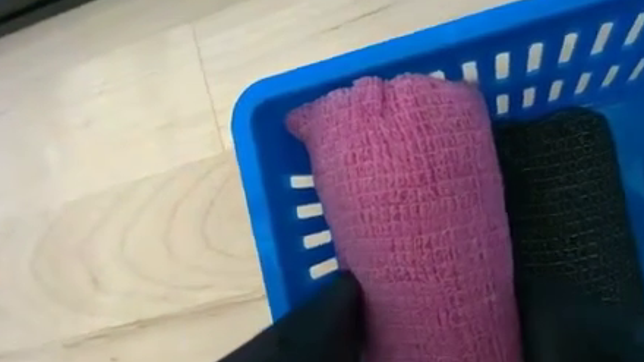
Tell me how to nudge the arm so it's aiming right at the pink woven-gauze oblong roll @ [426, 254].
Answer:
left 0.4 cm and up 1.5 cm
